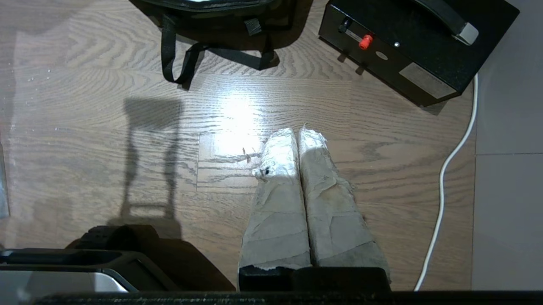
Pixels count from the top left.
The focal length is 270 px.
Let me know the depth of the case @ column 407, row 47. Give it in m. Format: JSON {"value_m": 0.447}
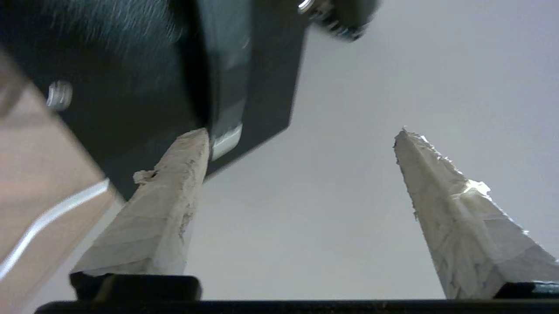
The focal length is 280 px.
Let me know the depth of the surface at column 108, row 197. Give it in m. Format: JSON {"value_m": 0.382}
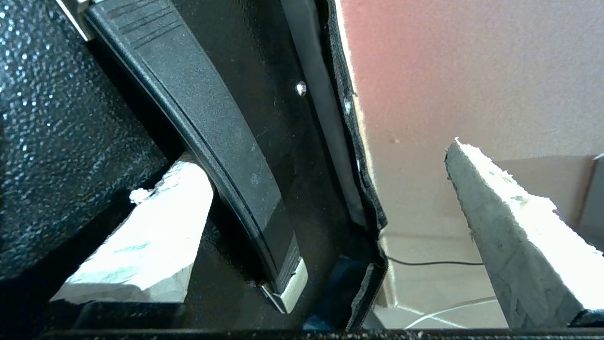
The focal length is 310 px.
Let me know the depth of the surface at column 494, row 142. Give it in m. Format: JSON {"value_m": 0.380}
